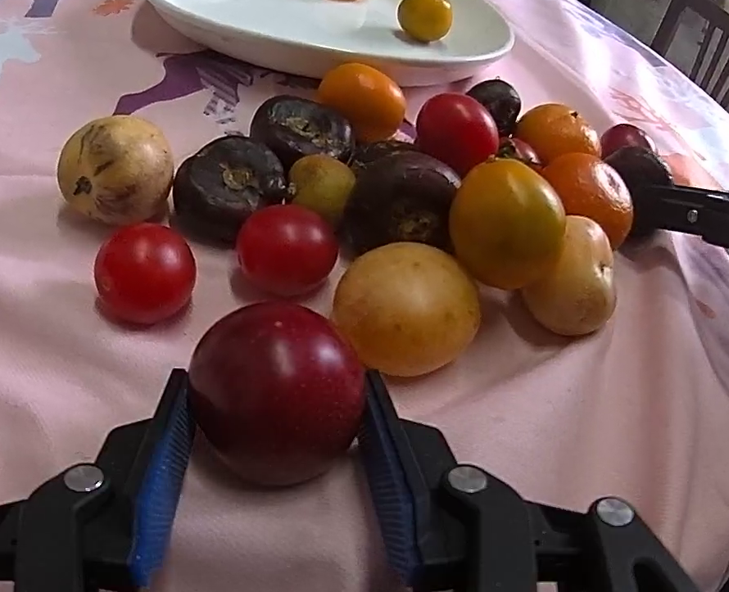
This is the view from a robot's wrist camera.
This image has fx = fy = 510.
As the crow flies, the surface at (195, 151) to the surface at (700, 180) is thirty-two centimetres.
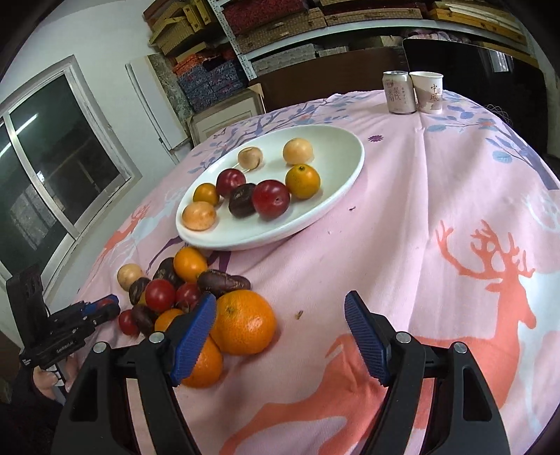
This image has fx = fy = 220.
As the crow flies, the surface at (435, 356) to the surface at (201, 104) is one hundred eighty-two centimetres.
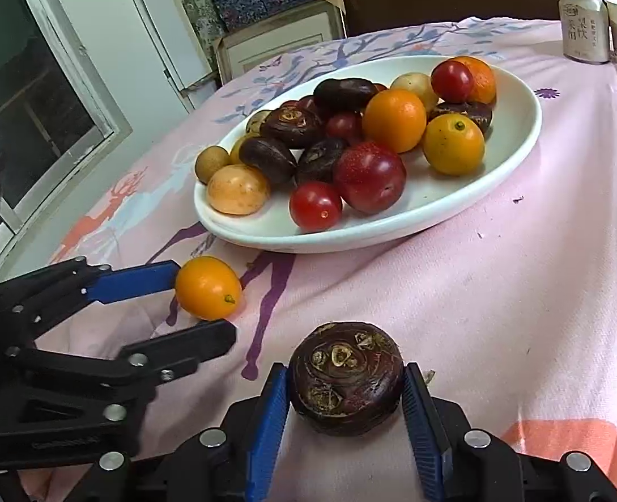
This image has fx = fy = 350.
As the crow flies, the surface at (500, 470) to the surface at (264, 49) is one hundred fifty-three centimetres.
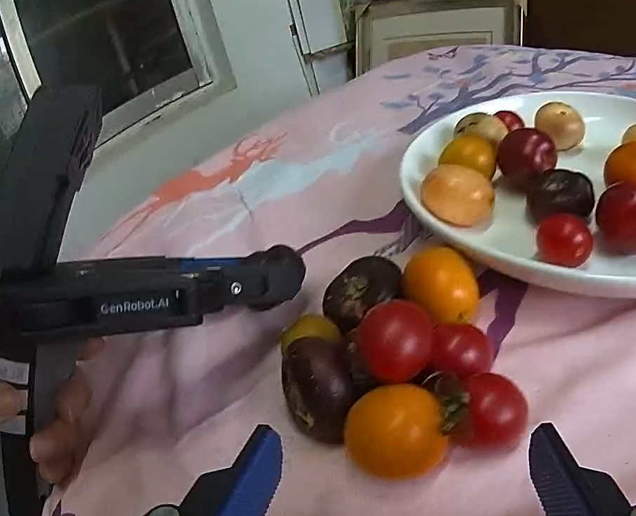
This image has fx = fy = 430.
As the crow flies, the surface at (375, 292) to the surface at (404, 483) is nine centimetres.
